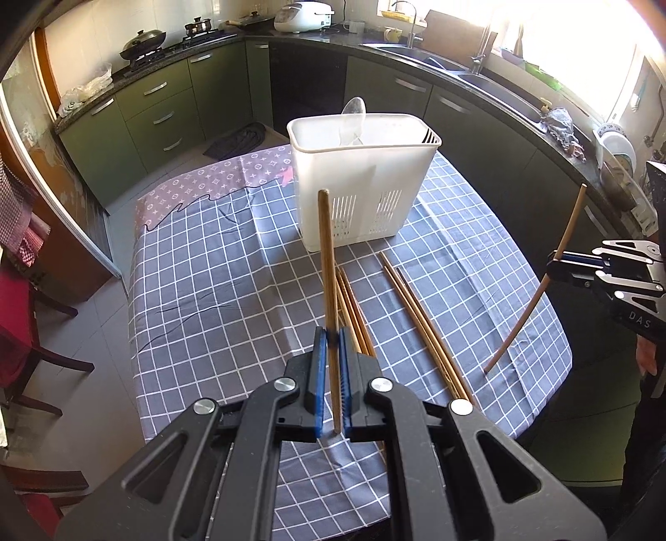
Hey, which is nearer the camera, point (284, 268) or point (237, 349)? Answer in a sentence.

Point (284, 268) and point (237, 349) differ in depth, and the closer of them is point (237, 349).

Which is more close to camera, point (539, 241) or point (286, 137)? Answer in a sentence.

Out of point (539, 241) and point (286, 137), closest to the camera is point (539, 241).

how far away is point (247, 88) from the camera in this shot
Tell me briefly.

The camera's distance to point (247, 88) comes out to 137.0 centimeters.

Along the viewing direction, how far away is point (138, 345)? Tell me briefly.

The scene depth at point (138, 345) is 24.6 centimeters.

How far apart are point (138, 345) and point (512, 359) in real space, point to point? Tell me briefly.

The Euclidean distance from point (138, 345) to point (512, 359) measures 48.2 centimeters.

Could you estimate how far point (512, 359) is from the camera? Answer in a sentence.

The estimated depth of point (512, 359) from the camera is 26.1 centimeters.

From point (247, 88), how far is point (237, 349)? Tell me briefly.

The distance from point (247, 88) to point (237, 349) is 181.6 centimeters.

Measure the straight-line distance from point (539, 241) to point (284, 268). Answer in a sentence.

The direct distance between point (539, 241) and point (284, 268) works out to 88.2 centimeters.

